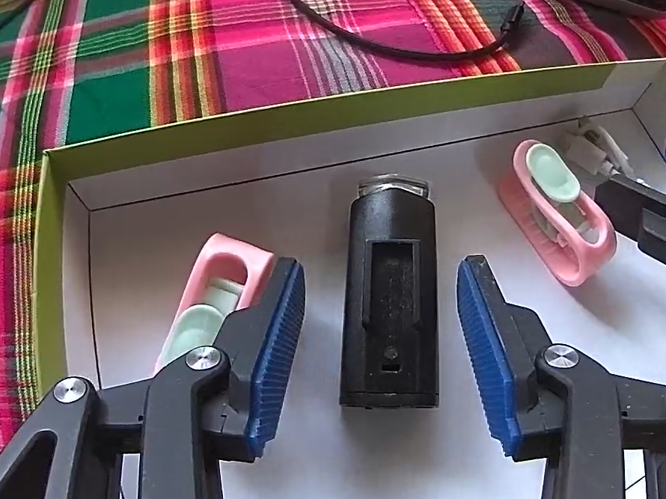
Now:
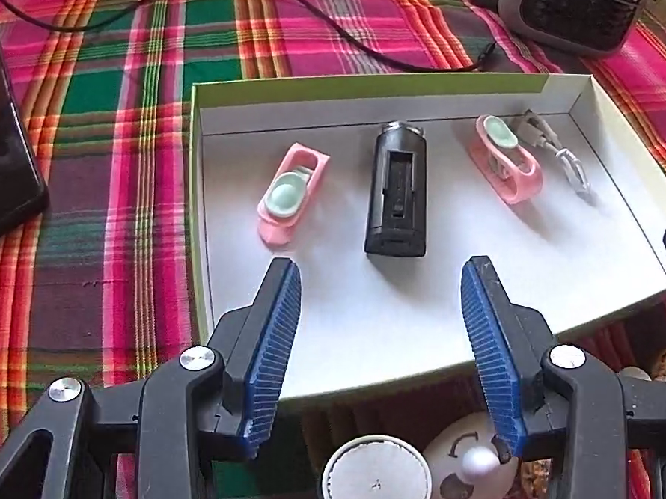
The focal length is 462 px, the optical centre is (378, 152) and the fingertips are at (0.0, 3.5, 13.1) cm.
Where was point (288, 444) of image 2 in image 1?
out of view
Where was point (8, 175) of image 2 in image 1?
out of view
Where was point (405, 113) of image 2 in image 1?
[399, 142]
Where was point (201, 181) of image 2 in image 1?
[88, 290]
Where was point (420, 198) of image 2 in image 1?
[428, 326]
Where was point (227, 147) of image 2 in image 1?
[126, 225]
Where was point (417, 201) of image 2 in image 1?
[422, 341]
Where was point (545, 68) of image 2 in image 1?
[593, 39]
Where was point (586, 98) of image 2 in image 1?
[658, 88]
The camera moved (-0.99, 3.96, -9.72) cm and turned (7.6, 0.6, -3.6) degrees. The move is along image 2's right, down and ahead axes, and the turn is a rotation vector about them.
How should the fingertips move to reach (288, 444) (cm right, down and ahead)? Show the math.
Same point in image 1: out of view, so can't triangulate
Depth by eye: about 14.3 cm
Right of the camera: about -3.3 cm
Down from the camera: about 10.7 cm
Offset = (right, down, depth) - fingertips = (-3.3, 10.7, 14.3) - (0.0, 3.5, 13.1) = (-3.3, 7.2, 1.2) cm
Between the fingers? no
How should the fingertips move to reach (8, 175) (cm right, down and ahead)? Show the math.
Same point in image 1: out of view, so can't triangulate
Depth by eye: about 17.6 cm
Right of the camera: about -18.5 cm
Down from the camera: about 1.2 cm
Offset = (right, down, depth) - fingertips = (-18.5, 1.2, 17.6) - (0.0, 3.5, 13.1) = (-18.5, -2.3, 4.5) cm
Between the fingers? no
